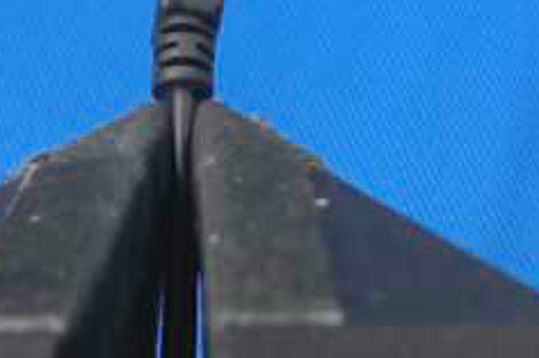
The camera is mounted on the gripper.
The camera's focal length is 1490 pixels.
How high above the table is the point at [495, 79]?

0.0 centimetres

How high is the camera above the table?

23.4 centimetres

